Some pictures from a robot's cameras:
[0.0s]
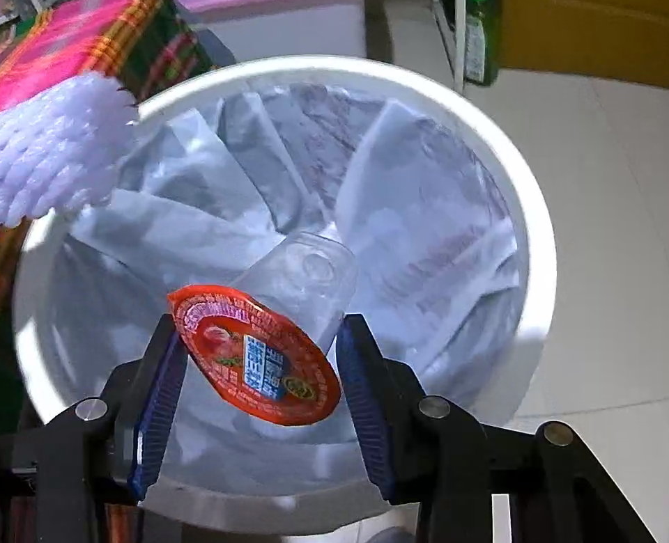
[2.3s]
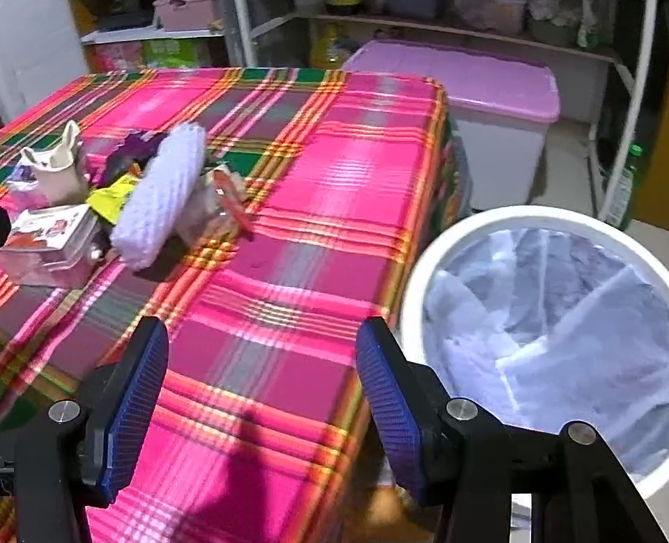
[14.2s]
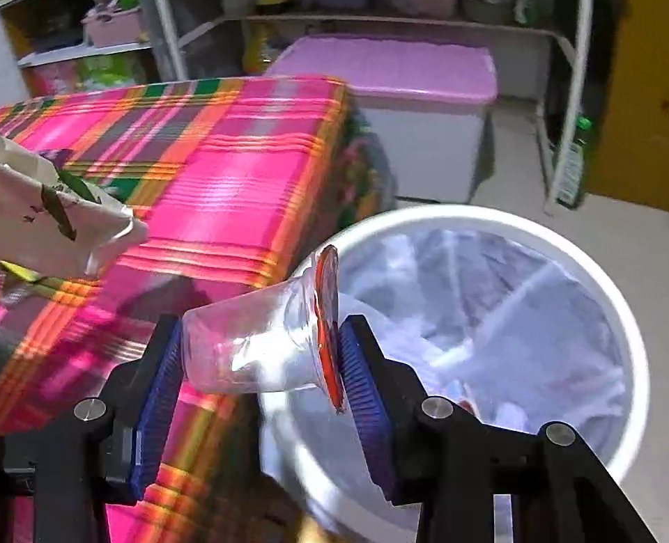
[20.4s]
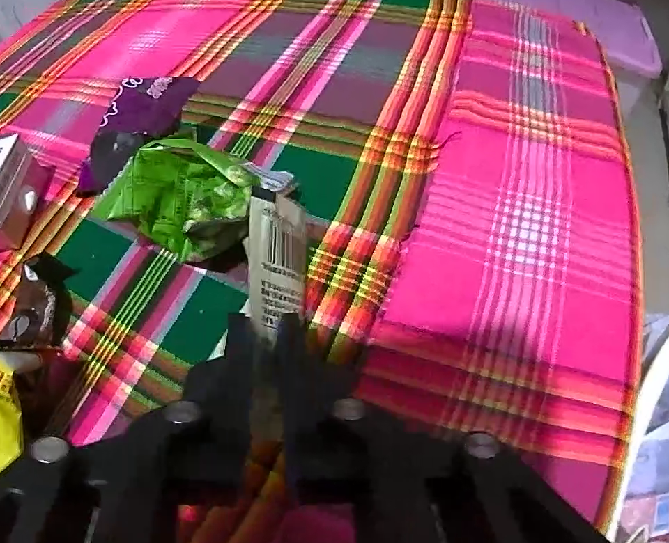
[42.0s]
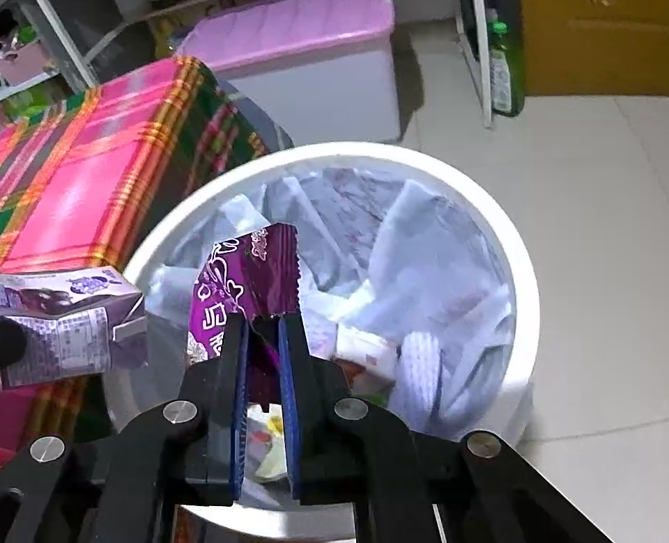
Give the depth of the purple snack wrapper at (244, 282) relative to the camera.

124 millimeters

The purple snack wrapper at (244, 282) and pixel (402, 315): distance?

226 millimeters

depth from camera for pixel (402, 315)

333 millimeters

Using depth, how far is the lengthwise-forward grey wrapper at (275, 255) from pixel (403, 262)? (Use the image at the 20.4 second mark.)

50 millimeters

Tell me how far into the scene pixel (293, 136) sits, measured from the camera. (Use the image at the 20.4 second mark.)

197 millimeters

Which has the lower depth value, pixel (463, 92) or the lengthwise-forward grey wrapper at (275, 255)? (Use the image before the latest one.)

the lengthwise-forward grey wrapper at (275, 255)

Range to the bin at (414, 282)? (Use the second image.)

277 millimeters

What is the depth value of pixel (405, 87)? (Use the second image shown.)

443 millimeters

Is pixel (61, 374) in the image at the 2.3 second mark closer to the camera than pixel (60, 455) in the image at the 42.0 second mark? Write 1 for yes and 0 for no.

0

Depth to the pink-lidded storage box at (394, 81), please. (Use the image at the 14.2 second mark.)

849 millimeters

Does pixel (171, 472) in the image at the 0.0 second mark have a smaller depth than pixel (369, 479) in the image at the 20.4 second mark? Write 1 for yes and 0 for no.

0

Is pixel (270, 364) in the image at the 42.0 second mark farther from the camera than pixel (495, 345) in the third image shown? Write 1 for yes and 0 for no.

0

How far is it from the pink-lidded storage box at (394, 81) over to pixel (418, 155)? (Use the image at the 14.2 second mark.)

181 millimeters

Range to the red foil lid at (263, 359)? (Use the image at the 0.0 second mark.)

94 millimeters

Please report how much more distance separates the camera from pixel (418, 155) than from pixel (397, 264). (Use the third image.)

622 millimeters

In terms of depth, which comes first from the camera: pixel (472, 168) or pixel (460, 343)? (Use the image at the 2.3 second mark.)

pixel (460, 343)

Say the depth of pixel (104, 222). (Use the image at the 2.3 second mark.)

267 millimeters

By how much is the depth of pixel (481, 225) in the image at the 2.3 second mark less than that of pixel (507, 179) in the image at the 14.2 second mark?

797 millimeters

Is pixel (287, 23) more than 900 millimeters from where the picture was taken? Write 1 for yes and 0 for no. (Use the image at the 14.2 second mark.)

1

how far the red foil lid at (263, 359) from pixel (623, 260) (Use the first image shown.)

799 millimeters

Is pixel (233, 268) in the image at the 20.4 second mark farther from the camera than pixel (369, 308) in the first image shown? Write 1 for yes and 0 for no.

0

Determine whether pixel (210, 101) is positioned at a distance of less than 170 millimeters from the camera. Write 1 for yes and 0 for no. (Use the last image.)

0

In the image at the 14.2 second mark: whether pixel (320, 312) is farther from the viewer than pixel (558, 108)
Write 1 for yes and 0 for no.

0

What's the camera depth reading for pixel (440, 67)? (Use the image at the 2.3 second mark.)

959 millimeters

